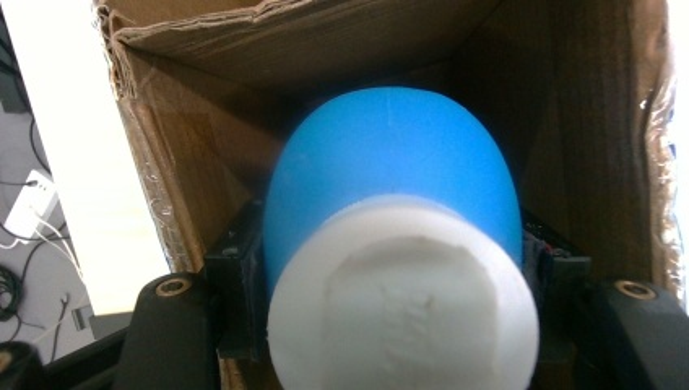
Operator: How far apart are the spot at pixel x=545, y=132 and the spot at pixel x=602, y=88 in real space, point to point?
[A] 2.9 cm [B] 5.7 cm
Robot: [A] 2.9 cm
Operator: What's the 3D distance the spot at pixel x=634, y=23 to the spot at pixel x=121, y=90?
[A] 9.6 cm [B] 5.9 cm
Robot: [A] 9.6 cm
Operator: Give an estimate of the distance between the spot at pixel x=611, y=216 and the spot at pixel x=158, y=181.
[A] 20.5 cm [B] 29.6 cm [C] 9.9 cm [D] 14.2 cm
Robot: [C] 9.9 cm
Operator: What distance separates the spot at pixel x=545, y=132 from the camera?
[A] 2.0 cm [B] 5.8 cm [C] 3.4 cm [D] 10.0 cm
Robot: [D] 10.0 cm
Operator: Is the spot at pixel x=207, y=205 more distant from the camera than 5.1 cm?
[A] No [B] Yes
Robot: [B] Yes
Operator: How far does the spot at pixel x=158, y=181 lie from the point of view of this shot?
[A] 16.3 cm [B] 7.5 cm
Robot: [B] 7.5 cm
